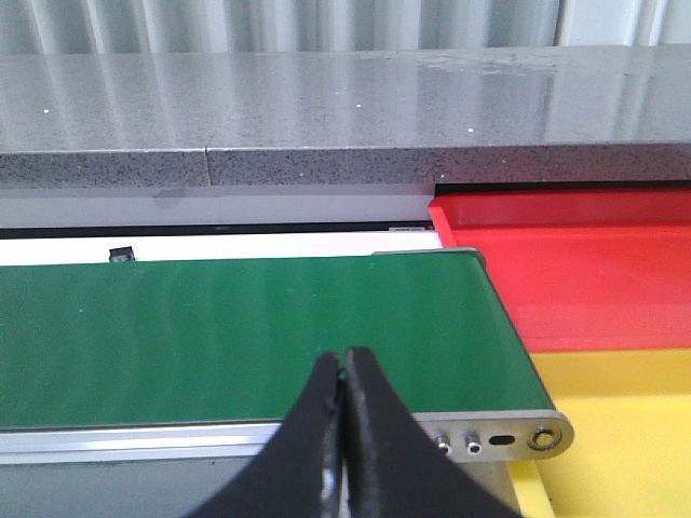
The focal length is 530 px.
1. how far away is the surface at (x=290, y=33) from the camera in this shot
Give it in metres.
0.946 metres
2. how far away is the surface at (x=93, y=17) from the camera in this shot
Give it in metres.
0.925 metres
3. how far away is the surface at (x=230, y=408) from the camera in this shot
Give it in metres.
0.252 metres
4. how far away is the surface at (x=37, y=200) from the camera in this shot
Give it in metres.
0.541 metres
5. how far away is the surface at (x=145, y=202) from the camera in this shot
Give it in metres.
0.544 metres
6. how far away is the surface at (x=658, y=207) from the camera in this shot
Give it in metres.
0.540 metres
